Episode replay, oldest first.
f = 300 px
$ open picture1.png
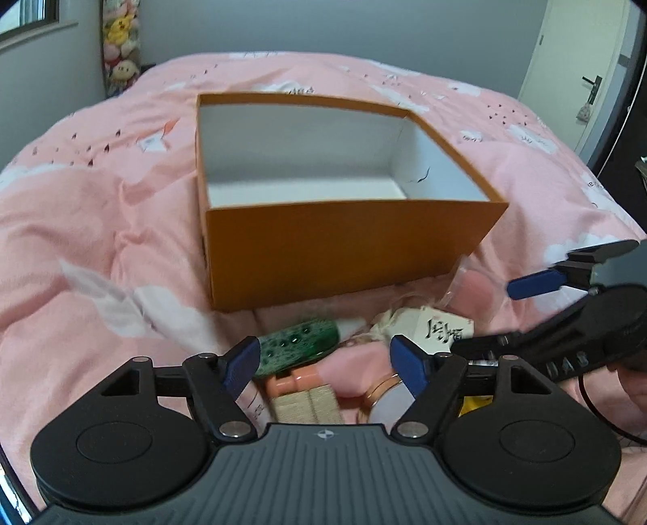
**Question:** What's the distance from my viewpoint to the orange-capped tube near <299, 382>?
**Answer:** Its depth is about 22.0 cm.

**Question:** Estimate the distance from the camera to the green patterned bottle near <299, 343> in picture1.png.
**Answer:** That's 23.2 cm.

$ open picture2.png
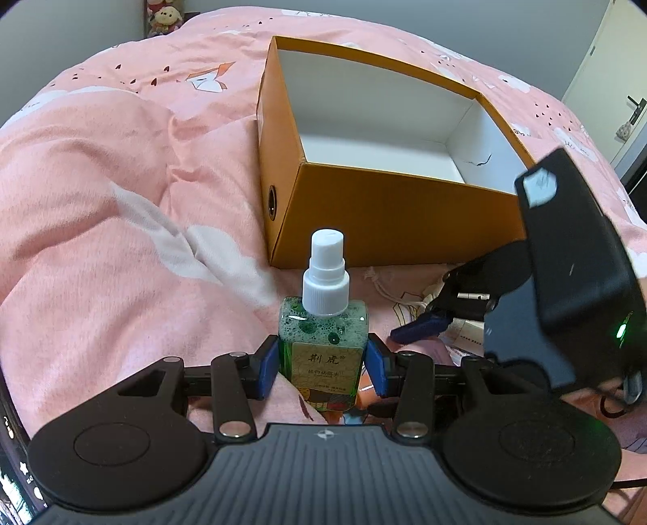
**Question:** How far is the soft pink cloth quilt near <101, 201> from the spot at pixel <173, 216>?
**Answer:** roughly 8.5 cm

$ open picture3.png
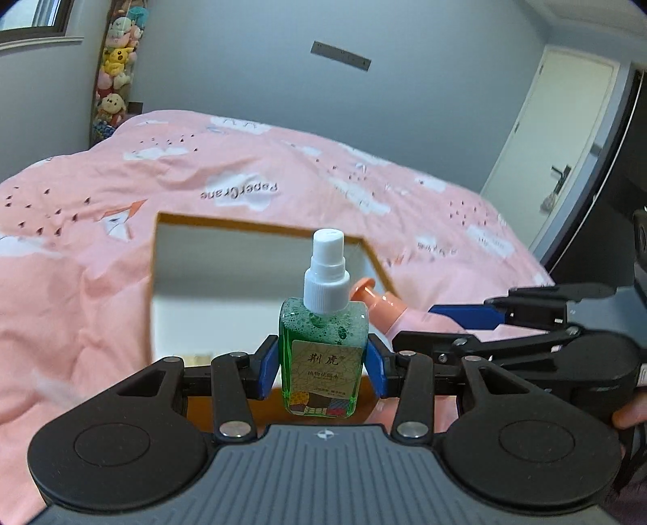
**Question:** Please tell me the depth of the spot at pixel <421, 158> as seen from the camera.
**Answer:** Roughly 225.6 cm from the viewpoint.

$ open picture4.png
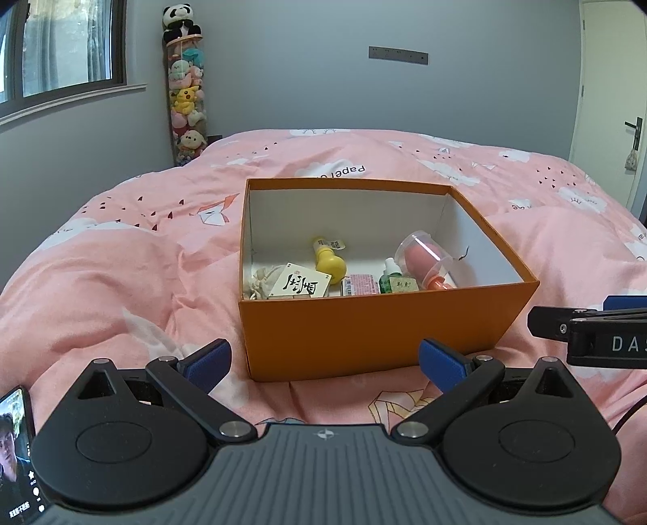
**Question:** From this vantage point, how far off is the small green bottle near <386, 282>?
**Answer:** About 36.9 cm.

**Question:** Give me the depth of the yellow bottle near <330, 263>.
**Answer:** 37.4 cm.

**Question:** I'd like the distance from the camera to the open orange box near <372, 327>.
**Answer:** It's about 24.4 cm away.

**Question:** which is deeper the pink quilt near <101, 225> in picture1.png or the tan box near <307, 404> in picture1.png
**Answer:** I'd go with the pink quilt.

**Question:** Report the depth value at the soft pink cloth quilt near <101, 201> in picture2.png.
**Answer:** It's roughly 13.3 cm from the lens.

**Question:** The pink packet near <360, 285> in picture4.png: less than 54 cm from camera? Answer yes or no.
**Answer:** yes

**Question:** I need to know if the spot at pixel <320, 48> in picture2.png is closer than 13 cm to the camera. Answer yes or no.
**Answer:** no

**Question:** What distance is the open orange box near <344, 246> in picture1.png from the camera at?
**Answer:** It's about 22.7 cm away.

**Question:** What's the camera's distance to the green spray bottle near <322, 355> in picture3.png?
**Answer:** Around 13.7 cm.

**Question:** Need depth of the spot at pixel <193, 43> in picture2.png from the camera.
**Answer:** It's about 44.2 cm away.

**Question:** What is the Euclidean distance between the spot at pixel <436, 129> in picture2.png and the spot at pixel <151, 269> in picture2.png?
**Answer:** roughly 42.2 cm

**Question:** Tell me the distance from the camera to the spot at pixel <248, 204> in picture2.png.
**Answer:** Looks like 24.6 cm.

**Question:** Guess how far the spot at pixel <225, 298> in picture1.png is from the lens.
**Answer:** Close to 22.8 cm.

